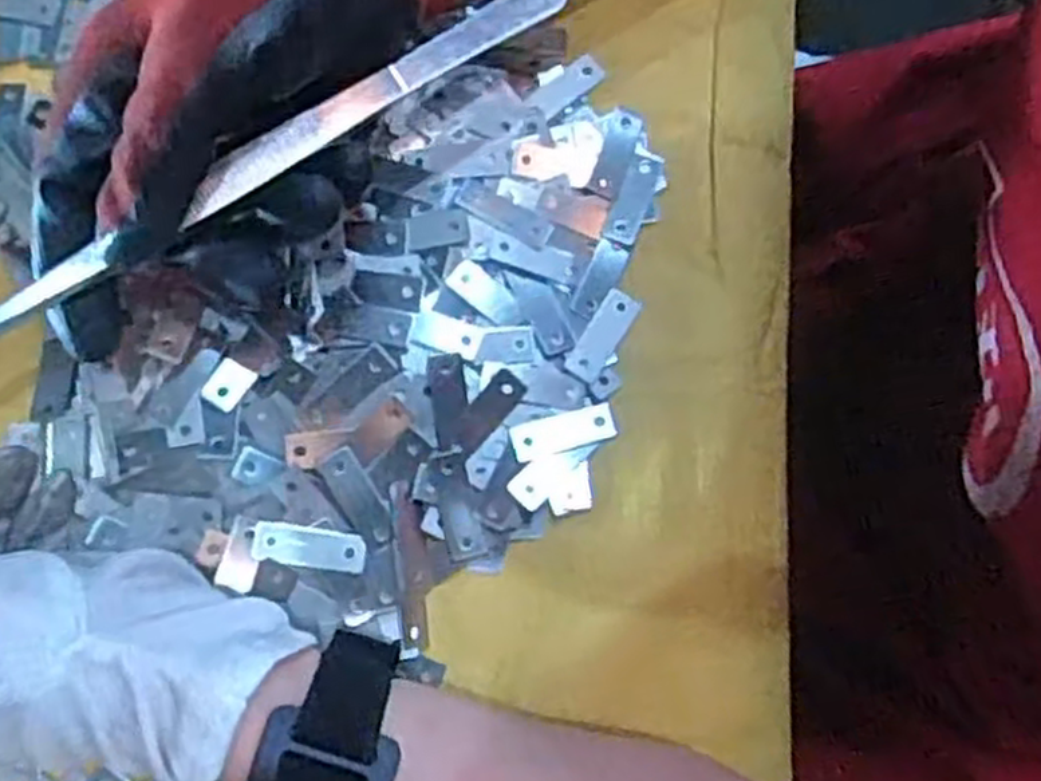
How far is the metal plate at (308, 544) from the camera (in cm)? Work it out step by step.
Edges: (251, 540), (366, 555)
Actual size ≈ 3.8 cm
Size in pixels = sqrt((366 - 251)^2 + (555 - 540)^2) = 116 px
Focal length ≈ 1030 px
Depth = focal length * actual size / size in pixels = 1030 * 3.8 / 116 = 33.7 cm
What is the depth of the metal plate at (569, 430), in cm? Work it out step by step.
Edges: (511, 446), (614, 419)
Actual size ≈ 3.6 cm
Size in pixels = sqrt((614 - 511)^2 + (446 - 419)^2) = 106 px
Depth = focal length * actual size / size in pixels = 1030 * 3.6 / 106 = 35.0 cm
